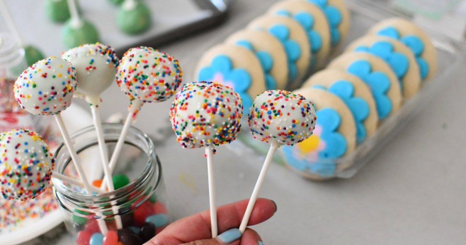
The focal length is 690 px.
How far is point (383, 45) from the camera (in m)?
0.604
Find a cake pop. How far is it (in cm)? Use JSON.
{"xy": [206, 123], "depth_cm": 38.9}
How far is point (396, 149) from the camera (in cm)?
59.6
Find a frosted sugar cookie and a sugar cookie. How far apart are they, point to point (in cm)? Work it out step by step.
Frosted sugar cookie: at (323, 137), depth ~ 53.4 cm
Sugar cookie: at (393, 60), depth ~ 59.6 cm
Gap across the image ~ 9.5 cm
Depth gap = 59.6 - 53.4 = 6.2 cm
Total distance = sqrt(gap across the image**2 + depth gap**2) = sqrt(9.5**2 + 6.2**2) = 11.3 cm
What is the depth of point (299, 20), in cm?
64.1
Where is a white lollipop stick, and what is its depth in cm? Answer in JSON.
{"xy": [105, 159], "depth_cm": 44.6}
